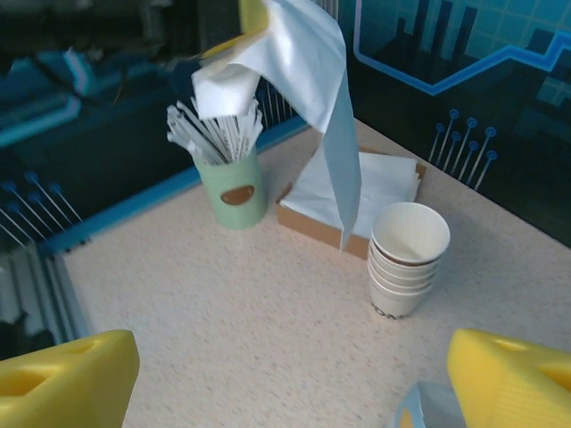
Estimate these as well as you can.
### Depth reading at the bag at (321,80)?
Roughly 29.1 centimeters

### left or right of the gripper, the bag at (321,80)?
Right

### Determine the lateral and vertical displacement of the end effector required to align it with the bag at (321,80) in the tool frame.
Right: 2.7 centimeters / up: 4.6 centimeters

